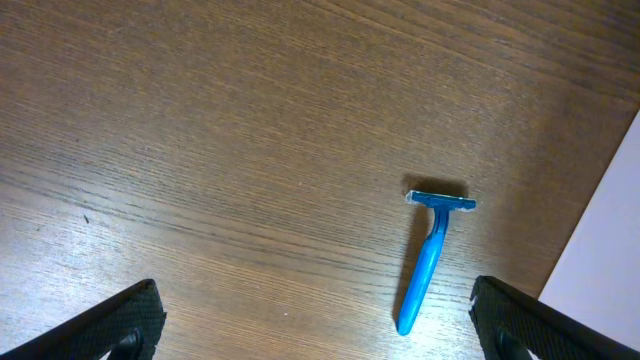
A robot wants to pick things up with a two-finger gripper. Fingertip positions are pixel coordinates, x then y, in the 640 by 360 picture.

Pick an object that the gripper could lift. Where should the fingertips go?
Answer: [[395, 266], [447, 266]]

